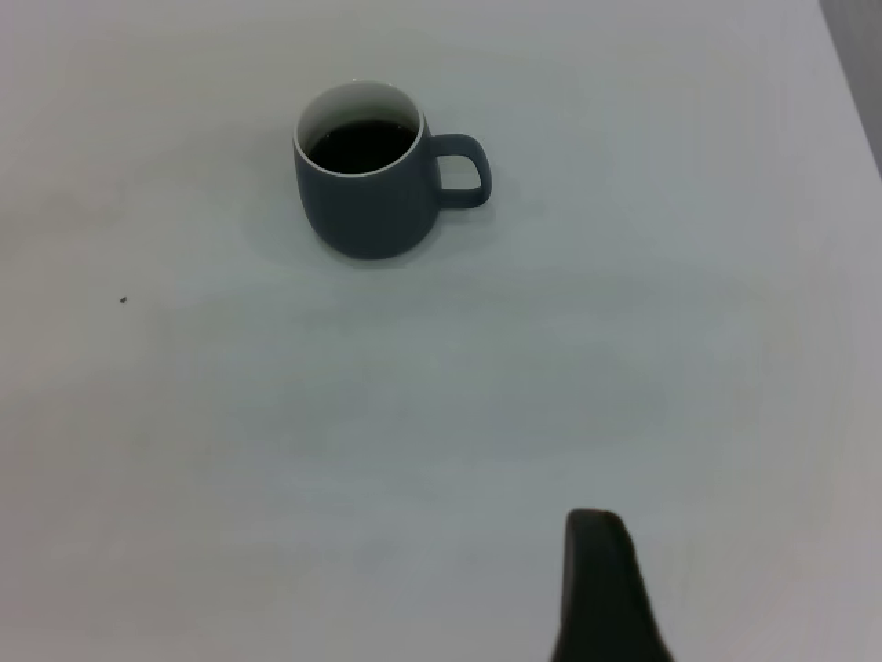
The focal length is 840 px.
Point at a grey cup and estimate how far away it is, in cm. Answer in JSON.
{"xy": [375, 214], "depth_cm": 52.2}
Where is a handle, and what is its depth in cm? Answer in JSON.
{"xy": [455, 144], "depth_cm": 57.1}
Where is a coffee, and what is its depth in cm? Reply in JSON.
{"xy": [360, 148], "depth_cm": 57.3}
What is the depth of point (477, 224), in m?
0.574
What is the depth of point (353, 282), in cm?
55.3
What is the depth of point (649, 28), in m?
0.658
